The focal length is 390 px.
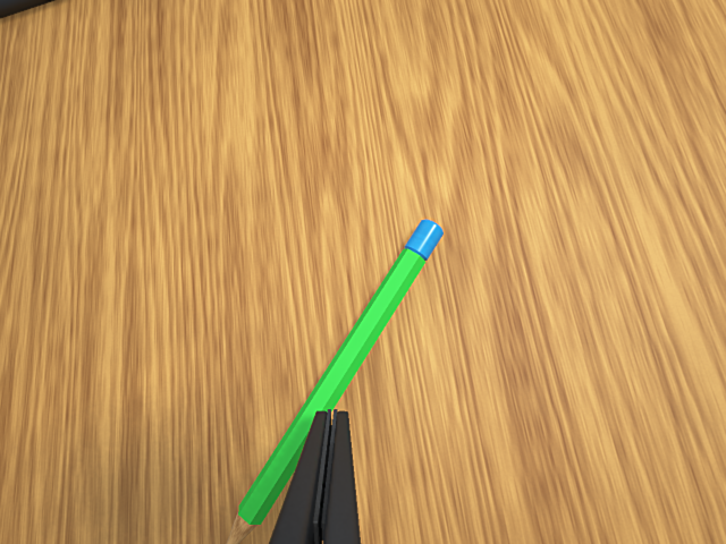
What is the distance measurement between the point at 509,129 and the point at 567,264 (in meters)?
0.063

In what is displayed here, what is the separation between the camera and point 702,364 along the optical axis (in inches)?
5.35

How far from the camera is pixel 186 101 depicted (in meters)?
0.204

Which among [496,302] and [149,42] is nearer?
[496,302]

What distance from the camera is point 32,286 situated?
7.53 inches

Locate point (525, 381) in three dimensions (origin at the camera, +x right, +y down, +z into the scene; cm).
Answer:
(6.0, 4.0, 14.4)

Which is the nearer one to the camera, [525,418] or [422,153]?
[525,418]

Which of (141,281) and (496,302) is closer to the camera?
(496,302)

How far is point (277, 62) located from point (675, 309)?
206 mm

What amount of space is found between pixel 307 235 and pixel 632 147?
0.138 m

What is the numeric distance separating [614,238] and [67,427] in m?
0.240

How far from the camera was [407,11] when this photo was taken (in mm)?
194

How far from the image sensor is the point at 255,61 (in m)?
0.202

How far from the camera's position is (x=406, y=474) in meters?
0.143

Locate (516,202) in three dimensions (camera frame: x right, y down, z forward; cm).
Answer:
(6.3, -2.9, 16.1)

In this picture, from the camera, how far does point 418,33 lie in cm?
19.0

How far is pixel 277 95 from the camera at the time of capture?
0.195 meters
